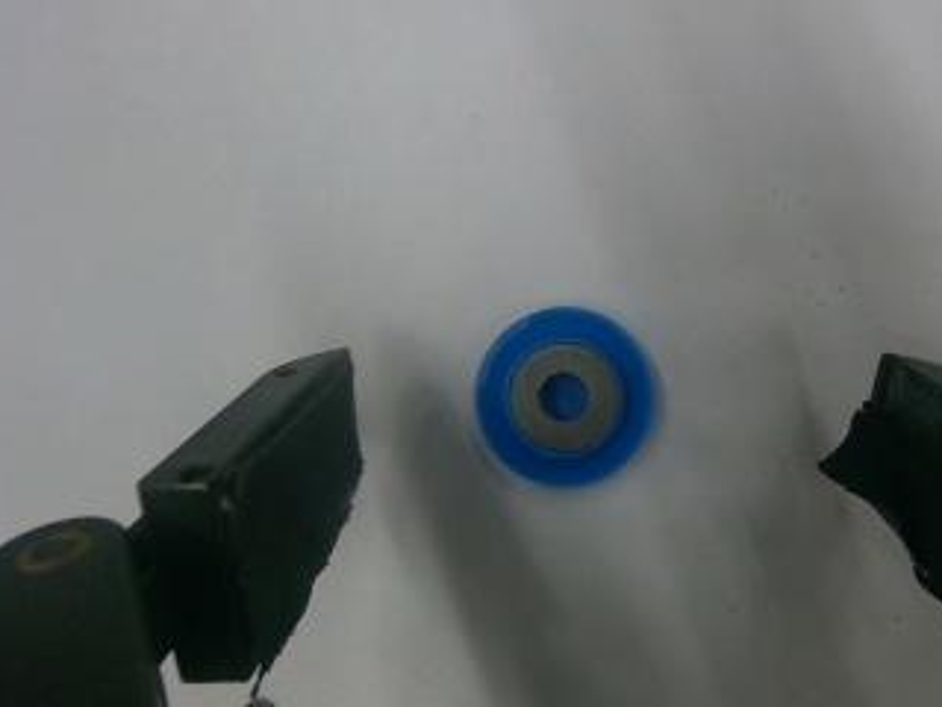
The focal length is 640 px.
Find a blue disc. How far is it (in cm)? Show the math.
Pixel: (569, 331)
Endpoints: (485, 357), (643, 436)
Size in pixels = √((643 − 485)² + (436 − 357)²) = 177 px
Real size ≈ 3.0 cm
Depth = focal length × real size ÷ size in pixels = 640 × 3.0 ÷ 177 = 10.8 cm
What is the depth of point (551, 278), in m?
0.114
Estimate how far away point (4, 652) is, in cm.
4.9
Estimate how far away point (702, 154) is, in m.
0.115
